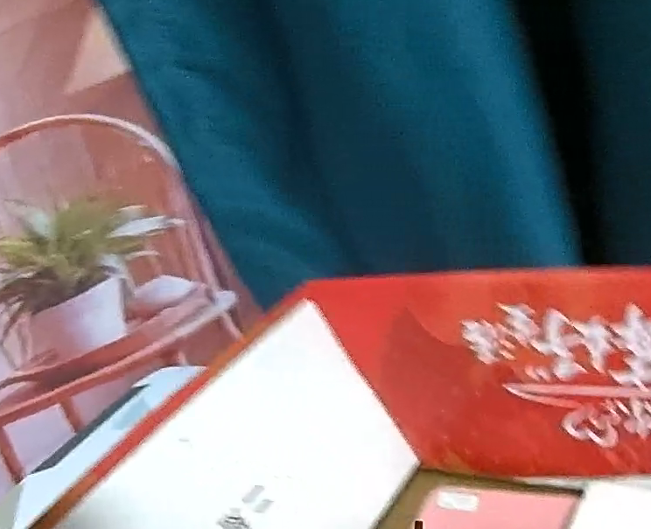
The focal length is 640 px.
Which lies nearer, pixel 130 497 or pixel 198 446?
pixel 130 497

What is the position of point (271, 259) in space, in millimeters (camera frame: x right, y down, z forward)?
(-39, -4, 481)

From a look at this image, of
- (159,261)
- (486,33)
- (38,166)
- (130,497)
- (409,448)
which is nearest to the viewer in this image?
(130,497)

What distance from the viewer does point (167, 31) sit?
39.1cm

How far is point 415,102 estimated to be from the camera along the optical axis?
338 millimetres

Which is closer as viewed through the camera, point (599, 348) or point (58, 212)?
point (599, 348)

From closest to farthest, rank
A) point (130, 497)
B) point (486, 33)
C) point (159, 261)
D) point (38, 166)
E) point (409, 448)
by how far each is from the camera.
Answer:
point (130, 497) → point (486, 33) → point (409, 448) → point (38, 166) → point (159, 261)

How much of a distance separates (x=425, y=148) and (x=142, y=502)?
9.01 inches

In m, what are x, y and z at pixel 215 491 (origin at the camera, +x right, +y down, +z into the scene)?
(-0.048, 0.094, 0.263)

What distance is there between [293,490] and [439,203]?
7.00 inches

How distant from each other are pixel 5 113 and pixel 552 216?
75.7 cm

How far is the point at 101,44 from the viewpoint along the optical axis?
84.0 cm

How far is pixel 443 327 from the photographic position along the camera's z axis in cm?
29.8

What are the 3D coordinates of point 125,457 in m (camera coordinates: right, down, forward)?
(-0.082, 0.074, 0.246)

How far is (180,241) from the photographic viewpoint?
3.052ft

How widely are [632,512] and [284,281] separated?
31.1 cm

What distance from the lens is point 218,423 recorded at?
27.9 cm

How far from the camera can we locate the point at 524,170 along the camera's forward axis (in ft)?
1.109

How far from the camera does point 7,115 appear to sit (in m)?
0.815

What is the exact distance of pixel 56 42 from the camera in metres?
0.818

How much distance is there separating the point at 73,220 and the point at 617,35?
0.764 metres

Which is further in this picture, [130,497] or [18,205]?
[18,205]

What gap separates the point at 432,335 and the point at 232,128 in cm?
20.4
